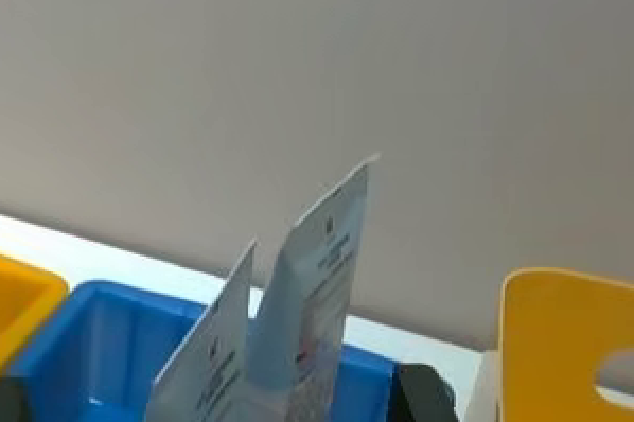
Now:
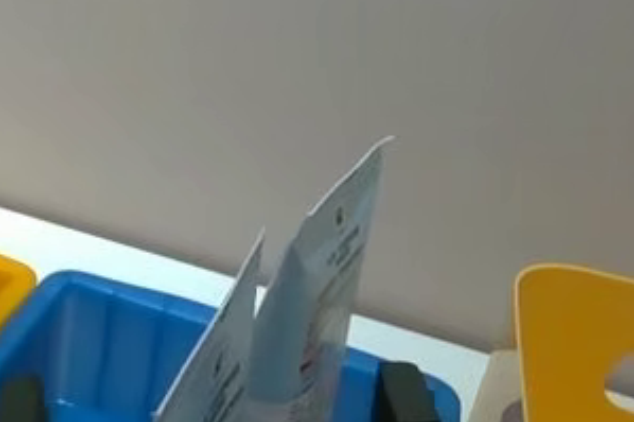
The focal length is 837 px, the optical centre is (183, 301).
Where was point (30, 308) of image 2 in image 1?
[62, 314]
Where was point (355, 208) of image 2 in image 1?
[344, 218]
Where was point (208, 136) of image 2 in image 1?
[226, 155]
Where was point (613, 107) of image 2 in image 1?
[604, 120]
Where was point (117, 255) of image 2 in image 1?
[143, 267]
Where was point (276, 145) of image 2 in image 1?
[290, 162]
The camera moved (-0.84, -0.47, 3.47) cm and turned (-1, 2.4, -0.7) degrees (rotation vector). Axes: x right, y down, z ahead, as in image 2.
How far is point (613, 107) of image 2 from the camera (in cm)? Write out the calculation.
In image 1: (604, 120)
Lens distortion: small
Without the rotation = (604, 120) rotated by (1, -2.4, 0.7) degrees = (565, 113)
Parallax in x = 565 - 613 = -48 px
Pixels from centre = 565 - 183 = 382 px
Depth = (focal length * move right - pixels from centre * move ahead) / parallax = (837 * (-0.84) - 382 * 3.47) / (-48) = (-703.08 - 1325.54) / (-48) = -2028.62 / (-48) = 42.3 cm
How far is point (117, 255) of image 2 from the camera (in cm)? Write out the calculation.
In image 1: (143, 267)
Lens distortion: small
Without the rotation = (143, 267) rotated by (1, -2.4, 0.7) degrees = (108, 252)
Parallax in x = 108 - 117 = -9 px, too small to triangulate
Estimated depth ≈ 50.4 cm
